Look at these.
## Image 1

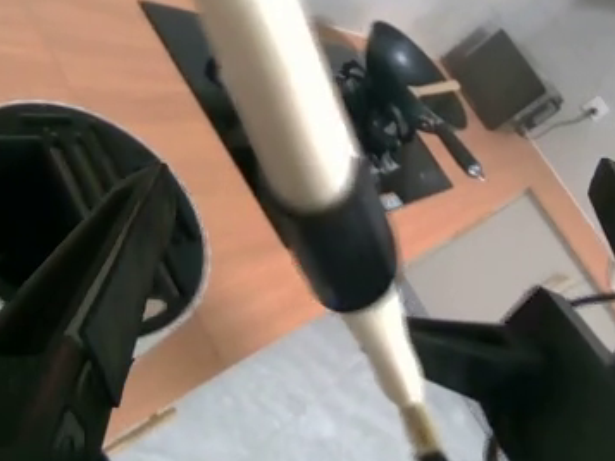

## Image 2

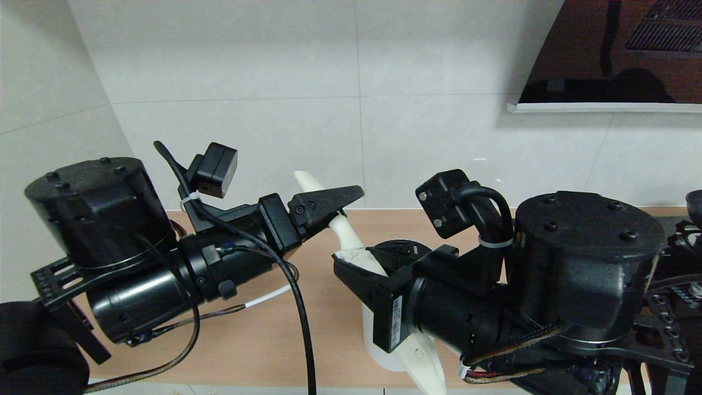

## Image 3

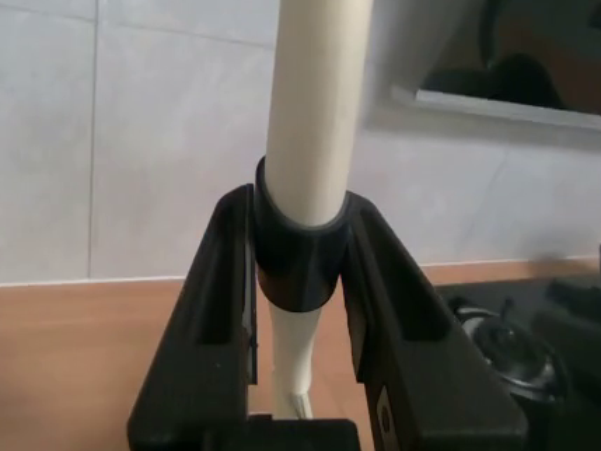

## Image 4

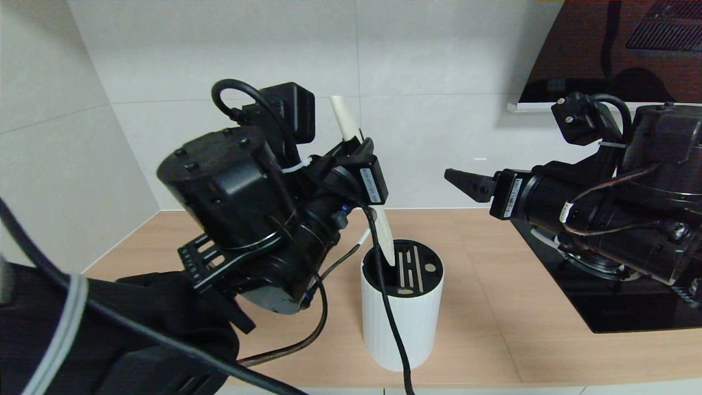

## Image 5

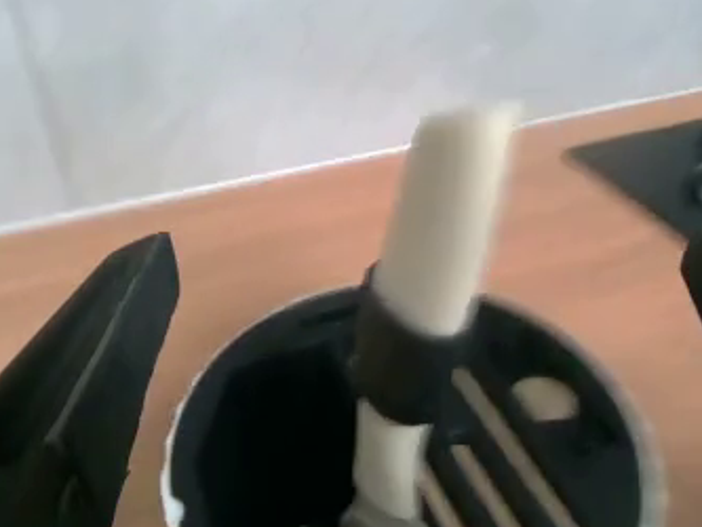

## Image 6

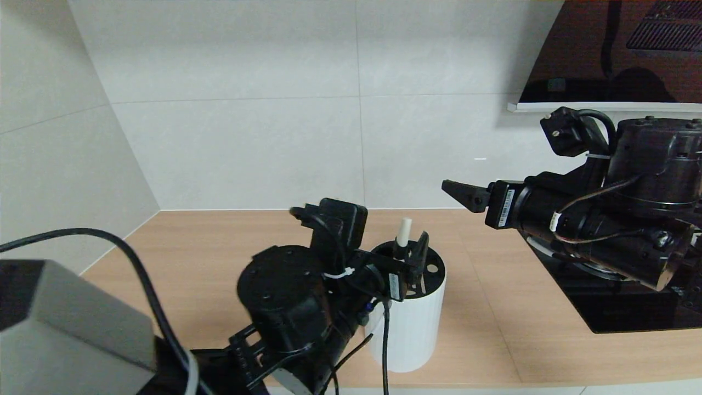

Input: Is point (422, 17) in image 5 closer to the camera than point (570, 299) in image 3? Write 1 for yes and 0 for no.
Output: 1
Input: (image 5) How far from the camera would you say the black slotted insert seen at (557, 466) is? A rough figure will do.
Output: ~0.2 m.
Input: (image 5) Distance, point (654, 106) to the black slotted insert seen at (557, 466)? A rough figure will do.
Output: ~0.8 m.
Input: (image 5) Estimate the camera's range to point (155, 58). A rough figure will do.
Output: ~0.6 m.
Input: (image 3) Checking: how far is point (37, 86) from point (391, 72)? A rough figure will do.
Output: ~0.5 m.
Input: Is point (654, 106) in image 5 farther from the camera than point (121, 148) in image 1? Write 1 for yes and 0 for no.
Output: 1
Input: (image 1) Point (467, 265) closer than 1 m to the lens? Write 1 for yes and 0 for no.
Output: 0
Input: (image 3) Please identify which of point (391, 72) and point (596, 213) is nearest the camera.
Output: Point (391, 72).
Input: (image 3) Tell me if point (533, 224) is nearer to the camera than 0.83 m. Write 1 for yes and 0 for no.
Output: 0
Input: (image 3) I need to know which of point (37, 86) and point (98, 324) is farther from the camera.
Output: Point (98, 324).
